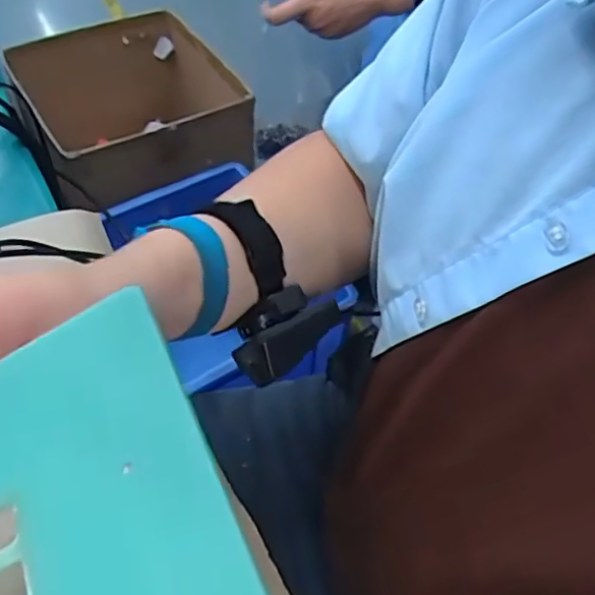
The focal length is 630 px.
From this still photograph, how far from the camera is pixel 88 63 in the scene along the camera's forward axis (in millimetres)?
1464

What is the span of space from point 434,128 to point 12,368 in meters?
0.203

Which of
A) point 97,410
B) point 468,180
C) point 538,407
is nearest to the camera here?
point 97,410

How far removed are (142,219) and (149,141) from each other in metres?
0.156

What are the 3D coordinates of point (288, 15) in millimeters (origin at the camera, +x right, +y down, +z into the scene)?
(-9, -272, 586)

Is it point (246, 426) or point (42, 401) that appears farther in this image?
point (246, 426)

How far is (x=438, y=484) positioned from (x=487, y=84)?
184 millimetres

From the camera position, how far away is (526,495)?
256 millimetres

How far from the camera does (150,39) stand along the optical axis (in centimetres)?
148.3

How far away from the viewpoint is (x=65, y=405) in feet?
0.664

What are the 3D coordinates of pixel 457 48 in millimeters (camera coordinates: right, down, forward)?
(76, -119, 290)

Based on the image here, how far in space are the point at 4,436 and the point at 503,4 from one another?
0.251 meters

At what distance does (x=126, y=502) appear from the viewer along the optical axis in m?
0.180

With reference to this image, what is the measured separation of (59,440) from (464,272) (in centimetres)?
17.6

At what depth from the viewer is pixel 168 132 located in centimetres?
120.5

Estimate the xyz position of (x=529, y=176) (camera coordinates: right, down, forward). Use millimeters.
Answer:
(92, -48, 244)

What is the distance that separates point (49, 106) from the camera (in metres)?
1.512

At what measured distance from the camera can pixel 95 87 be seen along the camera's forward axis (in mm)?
1520

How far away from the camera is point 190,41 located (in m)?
1.534

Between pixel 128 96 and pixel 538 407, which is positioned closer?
pixel 538 407

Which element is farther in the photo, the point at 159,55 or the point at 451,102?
the point at 159,55

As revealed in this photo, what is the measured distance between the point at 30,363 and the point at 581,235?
0.195 m

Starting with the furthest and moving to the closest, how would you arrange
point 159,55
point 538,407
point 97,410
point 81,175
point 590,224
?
1. point 159,55
2. point 81,175
3. point 538,407
4. point 590,224
5. point 97,410
